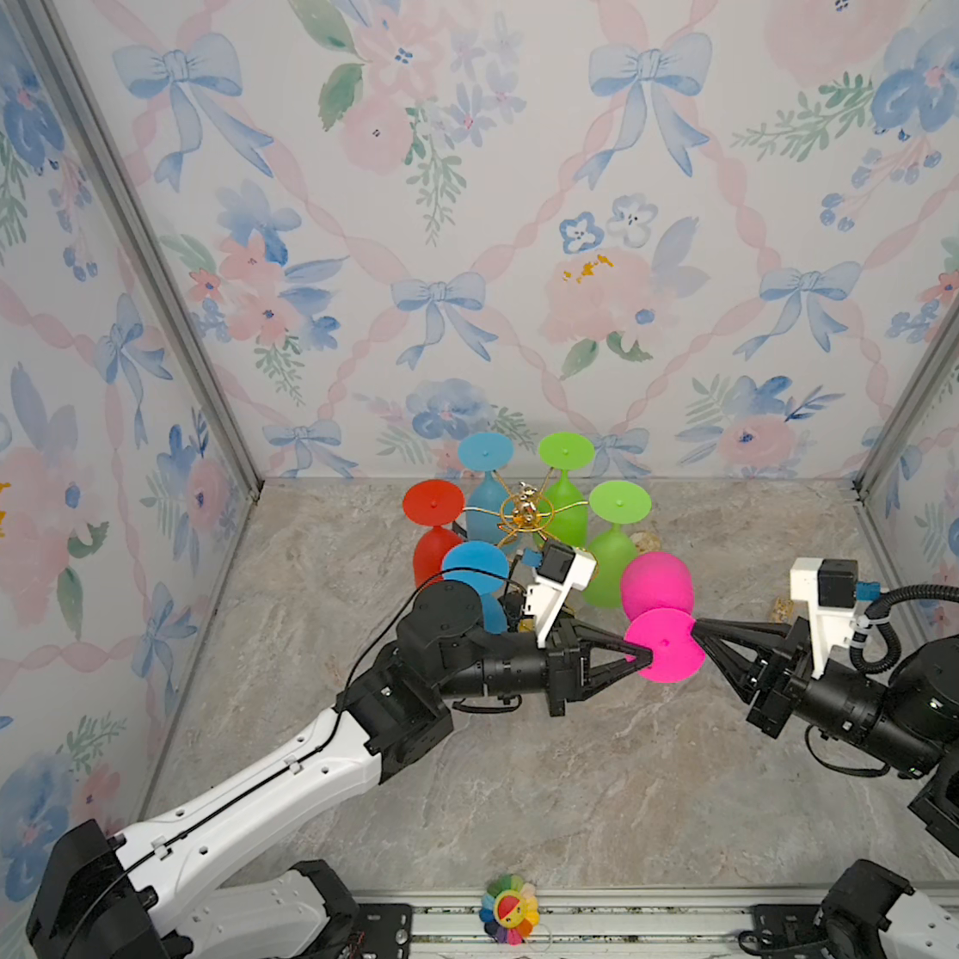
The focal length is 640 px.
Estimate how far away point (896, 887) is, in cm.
66.4
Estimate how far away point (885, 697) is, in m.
0.494
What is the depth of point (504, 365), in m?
1.075
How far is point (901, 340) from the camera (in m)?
1.036
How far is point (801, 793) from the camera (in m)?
0.873
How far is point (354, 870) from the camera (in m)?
0.809
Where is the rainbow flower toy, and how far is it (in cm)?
(509, 910), 76.6 cm
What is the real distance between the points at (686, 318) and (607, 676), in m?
0.661
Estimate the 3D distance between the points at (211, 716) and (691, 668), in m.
0.710
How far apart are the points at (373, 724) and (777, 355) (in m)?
0.890
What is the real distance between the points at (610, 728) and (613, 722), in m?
0.012
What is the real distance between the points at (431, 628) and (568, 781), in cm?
47.0
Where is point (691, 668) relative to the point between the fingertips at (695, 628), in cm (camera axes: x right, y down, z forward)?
0.0, 3.9, 1.3
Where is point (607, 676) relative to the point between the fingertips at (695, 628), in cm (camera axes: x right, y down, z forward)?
-7.8, 4.7, 1.5
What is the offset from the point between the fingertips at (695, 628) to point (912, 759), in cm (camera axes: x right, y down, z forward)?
14.1, 8.9, -9.4
